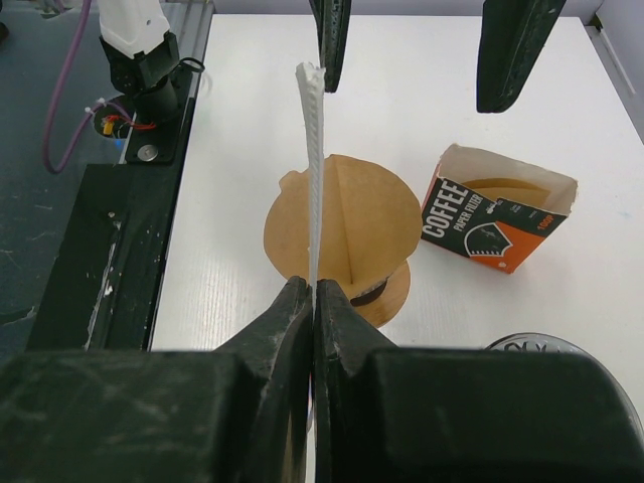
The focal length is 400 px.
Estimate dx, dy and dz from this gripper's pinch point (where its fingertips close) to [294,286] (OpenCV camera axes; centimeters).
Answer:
(-0.6, -0.3, -1.7)

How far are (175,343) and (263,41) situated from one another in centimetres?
53.9

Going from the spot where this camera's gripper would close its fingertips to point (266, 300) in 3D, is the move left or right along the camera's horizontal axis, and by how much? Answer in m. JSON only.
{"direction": "left", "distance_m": 0.062}

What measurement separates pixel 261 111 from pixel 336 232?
378 millimetres

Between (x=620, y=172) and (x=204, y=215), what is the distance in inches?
23.83

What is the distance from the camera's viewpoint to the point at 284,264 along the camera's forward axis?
0.264 meters

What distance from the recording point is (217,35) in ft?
2.326

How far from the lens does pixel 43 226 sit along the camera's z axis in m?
0.519

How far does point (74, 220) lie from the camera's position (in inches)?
20.61

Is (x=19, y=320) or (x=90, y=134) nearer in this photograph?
(x=19, y=320)

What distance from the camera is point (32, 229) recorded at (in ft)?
1.699

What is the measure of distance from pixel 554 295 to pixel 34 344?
62.2 cm

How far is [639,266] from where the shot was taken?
506mm

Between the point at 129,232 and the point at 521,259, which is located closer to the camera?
the point at 521,259

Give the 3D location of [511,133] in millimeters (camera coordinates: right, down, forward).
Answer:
(299, -163, 610)

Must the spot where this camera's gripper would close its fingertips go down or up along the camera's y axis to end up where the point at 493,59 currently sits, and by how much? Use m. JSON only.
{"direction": "up", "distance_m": 0.080}

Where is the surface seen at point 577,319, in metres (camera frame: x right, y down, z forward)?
(0.311, 0.098, 0.472)

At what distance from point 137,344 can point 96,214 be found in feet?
0.640

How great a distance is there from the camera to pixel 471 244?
478 millimetres

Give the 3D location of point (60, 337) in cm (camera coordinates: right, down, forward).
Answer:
(-29.9, 11.5, 45.1)

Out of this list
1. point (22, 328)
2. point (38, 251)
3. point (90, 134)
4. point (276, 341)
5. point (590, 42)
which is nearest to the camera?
point (276, 341)

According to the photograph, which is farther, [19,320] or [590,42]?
[590,42]

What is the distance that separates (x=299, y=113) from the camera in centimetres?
62.2

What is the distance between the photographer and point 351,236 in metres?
0.323

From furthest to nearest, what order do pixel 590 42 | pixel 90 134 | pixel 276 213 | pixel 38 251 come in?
pixel 590 42 > pixel 90 134 > pixel 38 251 > pixel 276 213

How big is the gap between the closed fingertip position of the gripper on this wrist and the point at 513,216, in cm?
33.4

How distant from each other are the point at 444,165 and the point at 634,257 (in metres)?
0.306
